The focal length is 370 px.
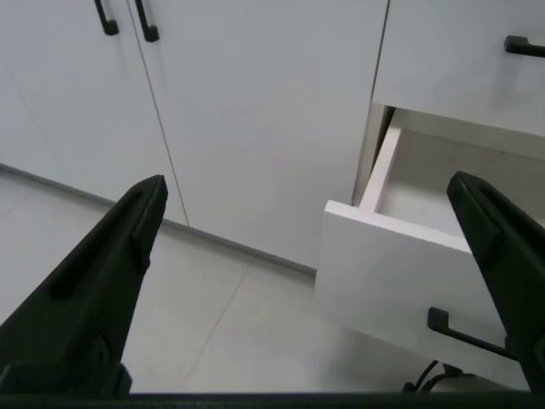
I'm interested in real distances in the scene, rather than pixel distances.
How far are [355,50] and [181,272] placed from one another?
0.654 meters

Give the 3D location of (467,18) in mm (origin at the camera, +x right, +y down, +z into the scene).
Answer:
(216, -206, 403)

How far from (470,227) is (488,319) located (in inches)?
13.14

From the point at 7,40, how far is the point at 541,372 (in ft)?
3.025

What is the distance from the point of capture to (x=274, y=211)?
72.6cm

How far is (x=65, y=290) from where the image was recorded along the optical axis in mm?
82

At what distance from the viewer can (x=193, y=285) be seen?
0.880m

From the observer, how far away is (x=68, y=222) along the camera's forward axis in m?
1.012

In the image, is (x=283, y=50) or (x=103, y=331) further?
(x=283, y=50)

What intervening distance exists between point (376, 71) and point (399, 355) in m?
0.576

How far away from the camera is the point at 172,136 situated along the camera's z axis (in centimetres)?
70.6

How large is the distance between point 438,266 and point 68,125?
2.596ft

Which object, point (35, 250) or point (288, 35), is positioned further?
point (35, 250)

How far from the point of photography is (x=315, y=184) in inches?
25.25

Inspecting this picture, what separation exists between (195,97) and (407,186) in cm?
38.8

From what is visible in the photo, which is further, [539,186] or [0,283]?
[0,283]

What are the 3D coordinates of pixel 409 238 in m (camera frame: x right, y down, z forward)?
(0.128, 0.031, 0.342)

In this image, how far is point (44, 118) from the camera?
2.719 feet

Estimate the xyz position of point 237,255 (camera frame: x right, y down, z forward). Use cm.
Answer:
(-8.7, 12.6, 92.7)

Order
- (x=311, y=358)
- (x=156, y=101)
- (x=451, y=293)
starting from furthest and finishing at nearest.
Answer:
(x=311, y=358), (x=156, y=101), (x=451, y=293)

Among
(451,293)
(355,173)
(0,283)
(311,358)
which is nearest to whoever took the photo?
(451,293)

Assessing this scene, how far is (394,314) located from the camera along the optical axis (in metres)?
0.434

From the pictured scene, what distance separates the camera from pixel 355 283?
1.380ft
